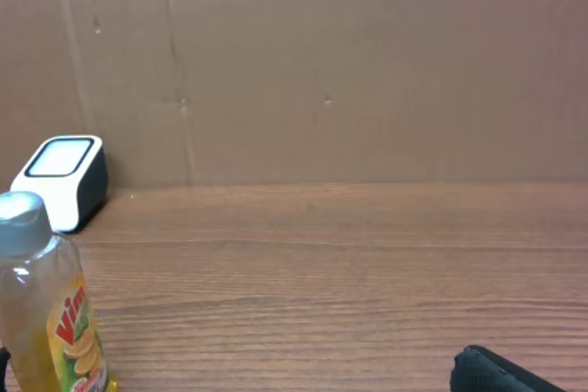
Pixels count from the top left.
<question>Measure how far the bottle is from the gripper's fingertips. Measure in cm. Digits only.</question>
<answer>18.8</answer>
